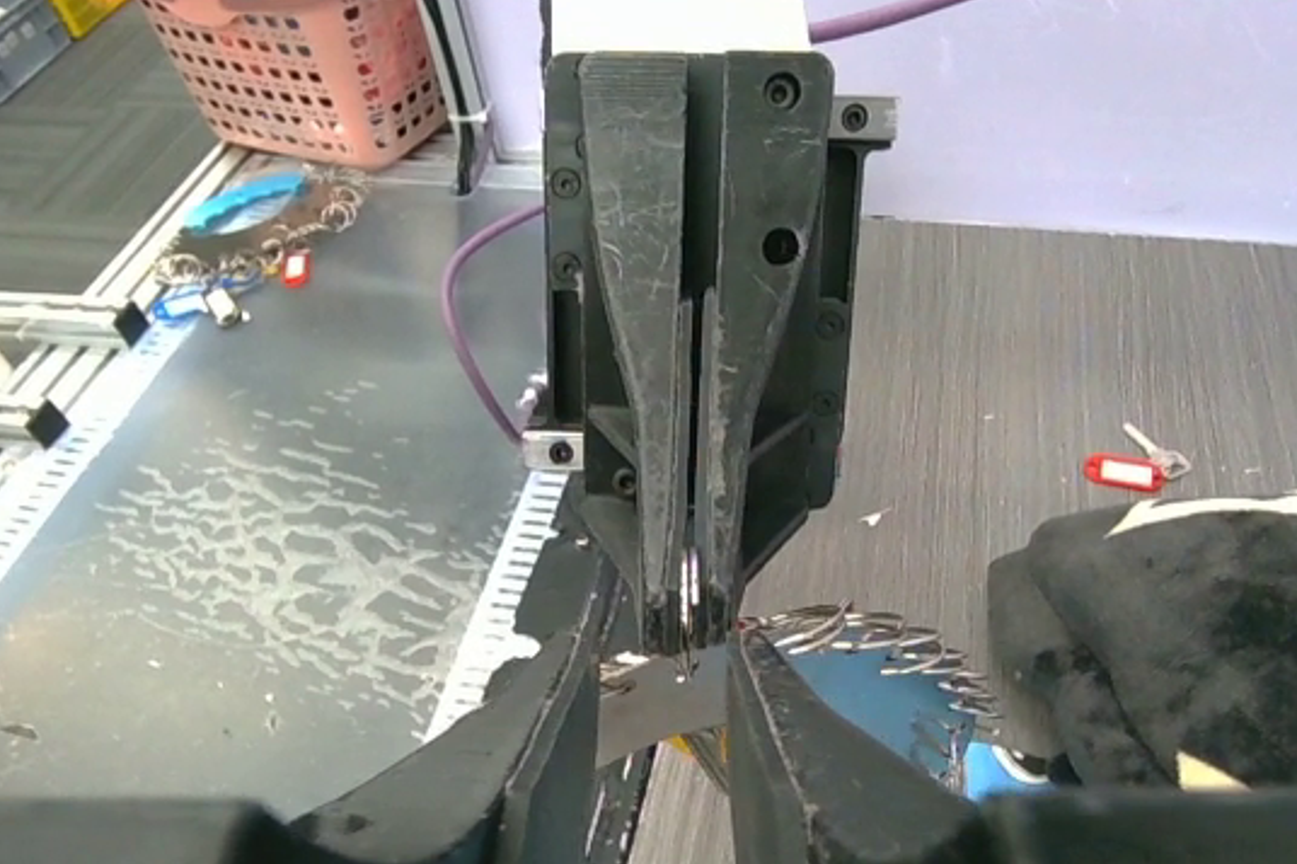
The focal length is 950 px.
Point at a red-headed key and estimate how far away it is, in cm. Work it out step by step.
Location: (1109, 470)
Edge pixels: (1084, 465), (1165, 479)
Size in the image = √((1165 - 1084)² + (479 - 465)²) = 82 px
True size ≈ 5.0 cm
Distance from the camera = focal length · true size / size in the image = 950 · 5.0 / 82 = 57.9 cm
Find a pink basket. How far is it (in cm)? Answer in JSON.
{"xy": [313, 71], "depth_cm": 81.3}
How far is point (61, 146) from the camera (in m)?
2.63
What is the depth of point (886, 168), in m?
0.81
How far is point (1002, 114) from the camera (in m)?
0.76
